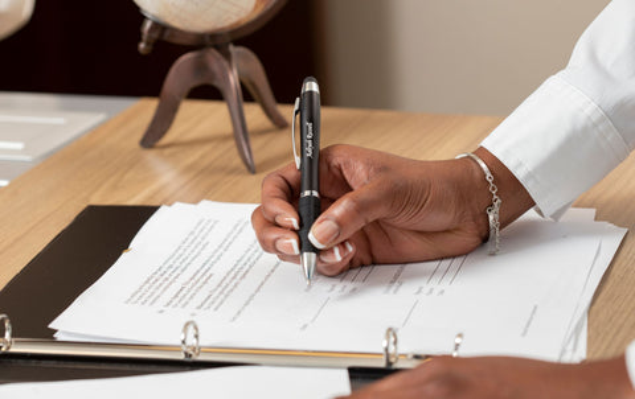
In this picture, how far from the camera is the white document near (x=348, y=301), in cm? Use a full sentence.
In this image, the depth of the white document near (x=348, y=301) is roughly 87.4 centimeters.
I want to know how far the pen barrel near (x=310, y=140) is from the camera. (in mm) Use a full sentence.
The distance between the lens and the pen barrel near (x=310, y=140) is 947 millimeters.
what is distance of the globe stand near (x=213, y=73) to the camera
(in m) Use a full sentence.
The globe stand near (x=213, y=73) lies at roughly 1.173 meters from the camera.
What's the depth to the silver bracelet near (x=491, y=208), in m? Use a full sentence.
Relative to the camera, the silver bracelet near (x=491, y=208) sits at a depth of 0.949 meters.
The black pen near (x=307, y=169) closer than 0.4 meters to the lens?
No.
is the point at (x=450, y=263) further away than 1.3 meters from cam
No.
